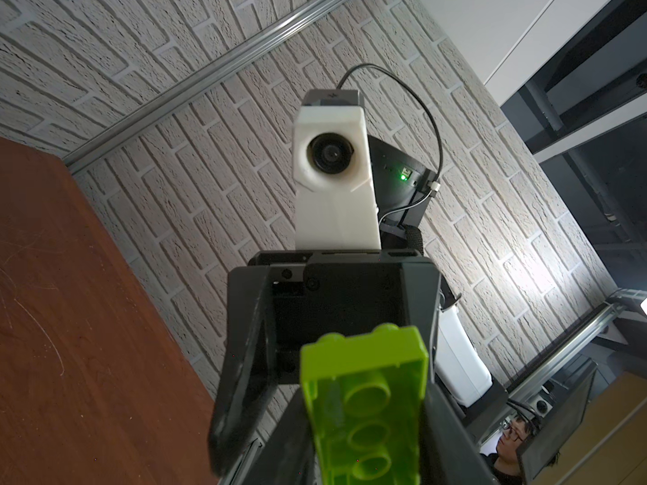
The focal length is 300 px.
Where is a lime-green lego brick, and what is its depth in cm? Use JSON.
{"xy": [361, 374], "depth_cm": 7.2}
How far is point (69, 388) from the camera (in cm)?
39.1
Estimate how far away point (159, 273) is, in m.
0.699
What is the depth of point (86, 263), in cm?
55.2
